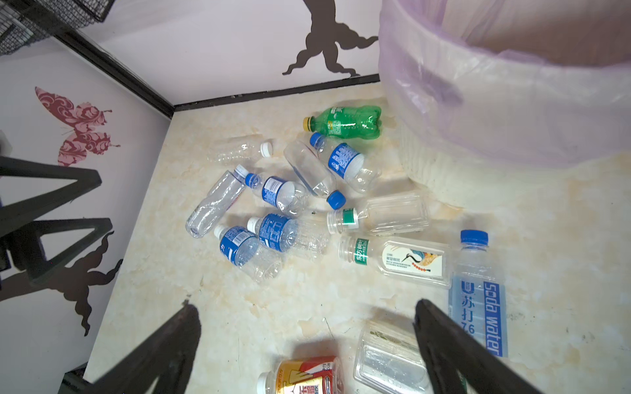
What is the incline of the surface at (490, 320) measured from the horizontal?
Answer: 2 degrees
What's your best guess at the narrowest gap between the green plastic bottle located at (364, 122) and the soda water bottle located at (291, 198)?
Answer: 10.9cm
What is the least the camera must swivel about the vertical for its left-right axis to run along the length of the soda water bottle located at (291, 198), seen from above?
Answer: 29 degrees
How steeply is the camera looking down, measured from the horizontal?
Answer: 65 degrees
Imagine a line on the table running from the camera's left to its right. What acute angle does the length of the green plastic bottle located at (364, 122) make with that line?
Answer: 9 degrees
